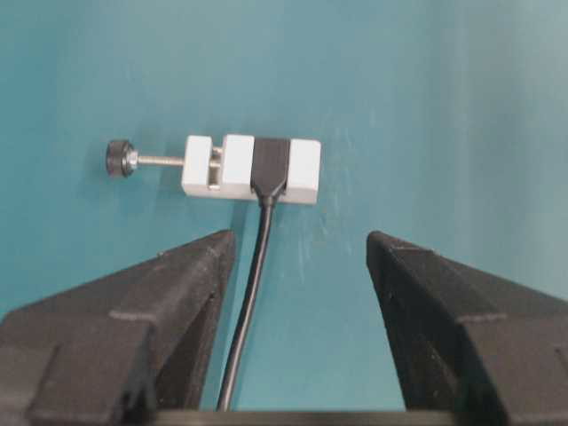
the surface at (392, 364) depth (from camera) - 26.0 centimeters
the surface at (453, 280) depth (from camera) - 11.2 centimeters
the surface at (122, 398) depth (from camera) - 8.9 centimeters
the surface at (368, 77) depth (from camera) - 30.8 centimeters
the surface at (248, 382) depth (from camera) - 25.6 centimeters
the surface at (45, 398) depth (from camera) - 8.8 centimeters
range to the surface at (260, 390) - 25.5 centimeters
